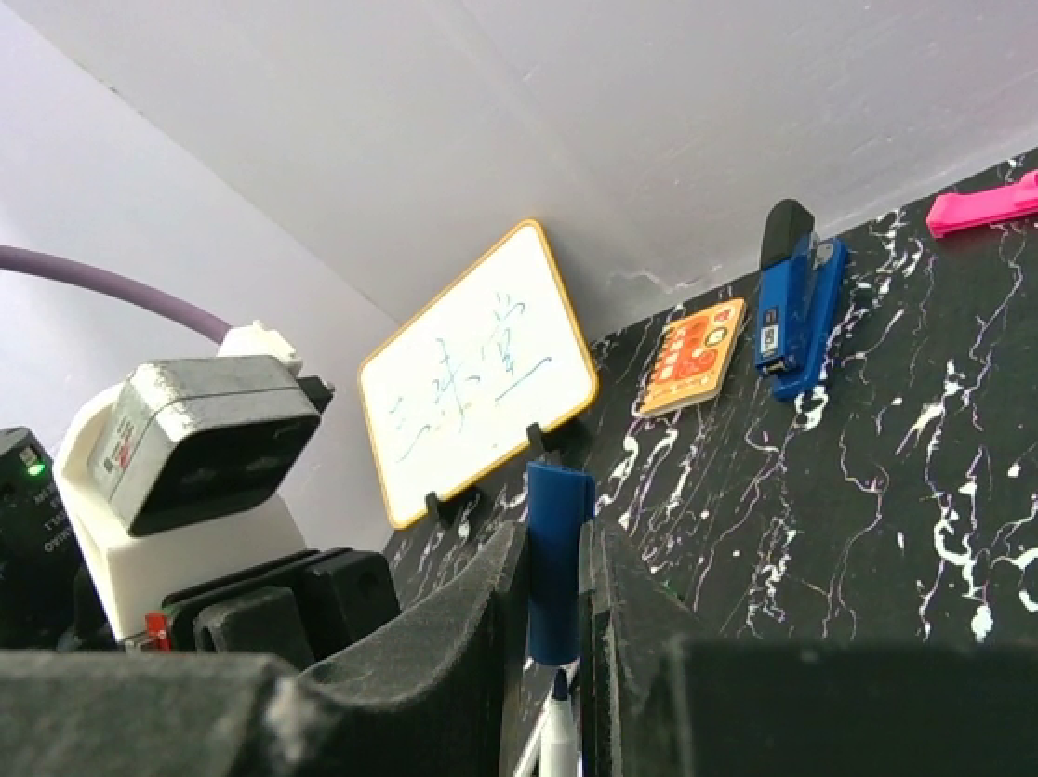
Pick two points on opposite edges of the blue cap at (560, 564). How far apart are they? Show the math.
Actual span ~ 4.1 cm
Opposite edges: (560, 467), (560, 666)
Span in the image = 666 - 467 = 199 px
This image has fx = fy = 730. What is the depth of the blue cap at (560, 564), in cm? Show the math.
Depth = focal length * actual span / span in the image = 730 * 4.1 / 199 = 15.0 cm
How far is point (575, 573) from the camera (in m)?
0.146
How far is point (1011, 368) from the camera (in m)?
0.368
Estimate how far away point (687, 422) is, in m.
0.553
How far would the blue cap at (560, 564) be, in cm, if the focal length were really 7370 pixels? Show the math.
Depth = focal length * actual span / span in the image = 7370 * 4.1 / 199 = 151.8 cm
